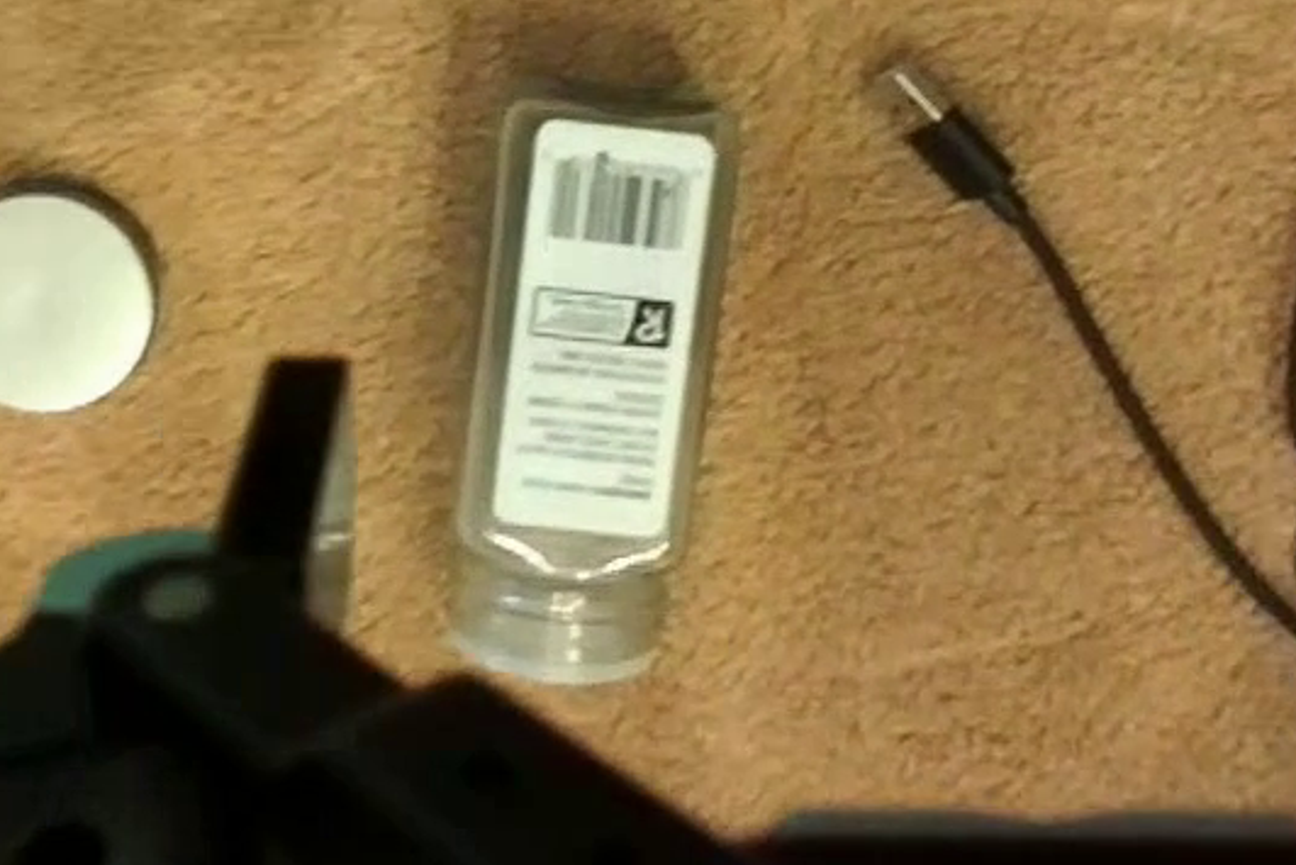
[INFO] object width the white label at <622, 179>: 0.031 metres
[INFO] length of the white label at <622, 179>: 0.072 metres
